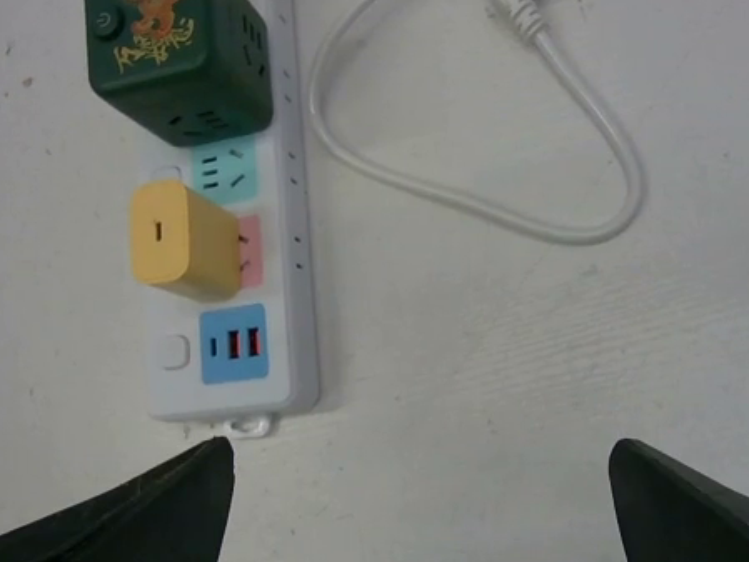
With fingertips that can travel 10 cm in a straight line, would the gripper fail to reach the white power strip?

yes

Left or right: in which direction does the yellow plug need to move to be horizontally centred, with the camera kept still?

right

